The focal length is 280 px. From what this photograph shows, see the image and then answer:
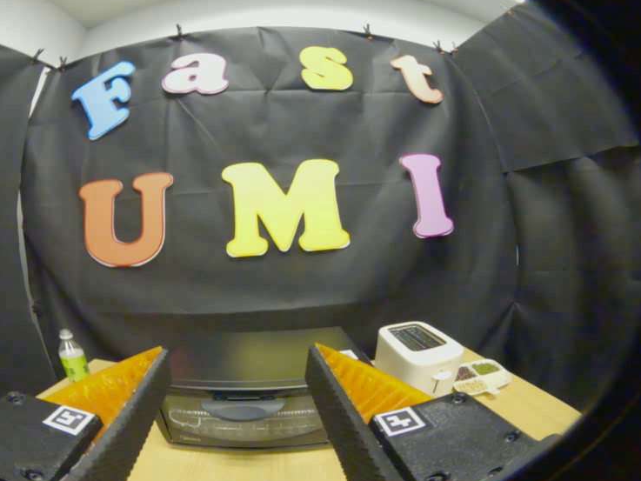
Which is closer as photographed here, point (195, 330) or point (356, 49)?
point (195, 330)

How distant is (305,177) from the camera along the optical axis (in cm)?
80.2

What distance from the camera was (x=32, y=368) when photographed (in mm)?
410

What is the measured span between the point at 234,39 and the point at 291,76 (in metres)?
0.324

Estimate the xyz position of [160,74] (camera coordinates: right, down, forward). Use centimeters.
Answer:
(-51.7, -70.1, 70.7)

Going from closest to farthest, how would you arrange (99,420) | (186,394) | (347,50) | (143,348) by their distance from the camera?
(99,420) → (186,394) → (143,348) → (347,50)

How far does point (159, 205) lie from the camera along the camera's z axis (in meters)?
0.678

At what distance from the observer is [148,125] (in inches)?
27.15

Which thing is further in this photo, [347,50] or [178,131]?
[347,50]

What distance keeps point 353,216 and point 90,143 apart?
88.7 cm

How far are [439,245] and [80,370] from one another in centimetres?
105.6

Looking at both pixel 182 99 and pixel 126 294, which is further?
pixel 182 99

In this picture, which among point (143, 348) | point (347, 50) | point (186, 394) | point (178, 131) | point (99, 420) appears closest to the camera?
point (99, 420)

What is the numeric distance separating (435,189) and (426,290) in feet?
1.227

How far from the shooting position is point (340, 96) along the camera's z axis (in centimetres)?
86.8

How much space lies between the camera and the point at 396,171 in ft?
2.832

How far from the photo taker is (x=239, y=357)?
1.322ft

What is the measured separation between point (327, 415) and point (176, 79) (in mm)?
1070

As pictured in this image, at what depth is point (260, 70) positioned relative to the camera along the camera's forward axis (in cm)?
80.2

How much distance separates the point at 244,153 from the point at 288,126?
0.177 m

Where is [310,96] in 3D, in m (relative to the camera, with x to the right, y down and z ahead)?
(-0.002, -0.562, 0.841)

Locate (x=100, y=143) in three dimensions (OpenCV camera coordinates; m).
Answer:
(-0.678, -0.374, 0.637)

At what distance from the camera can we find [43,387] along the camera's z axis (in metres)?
0.419
